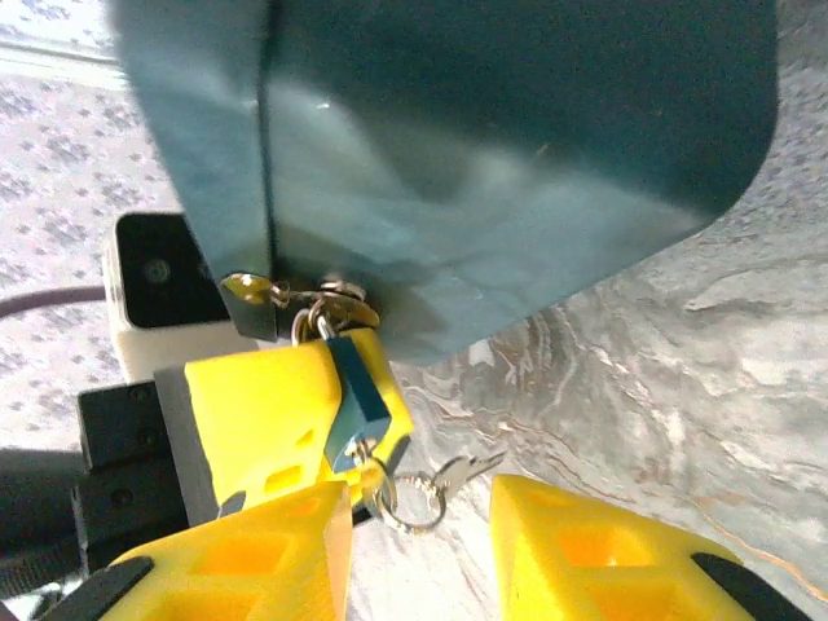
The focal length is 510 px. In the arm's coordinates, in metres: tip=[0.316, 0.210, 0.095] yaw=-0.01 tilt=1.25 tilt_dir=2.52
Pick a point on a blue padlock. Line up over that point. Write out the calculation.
Blue padlock: at (356, 392)
Spot straight below the gripper: (726, 466)
Offset right in the picture ~ -0.020 m
Offset up in the picture ~ 0.020 m
Picture right, in the arm's axes = (cos(yaw), sin(yaw)) = (cos(-0.01), sin(-0.01)) = (1.000, -0.010)
Picture up, in the arm's axes = (-sin(yaw), cos(yaw)) = (0.010, 1.000)
Move = offset right * picture right + offset up * picture up = -0.020 * (1.000, -0.010) + 0.020 * (0.010, 1.000) = (-0.020, 0.020) m
Target = tip + move = (0.316, 0.210) + (-0.020, 0.020) = (0.296, 0.230) m
Length of the move = sqrt((-0.020)**2 + 0.020**2) = 0.028 m
Already lined up (within 0.02 m)? 0.028 >= 0.02, so no
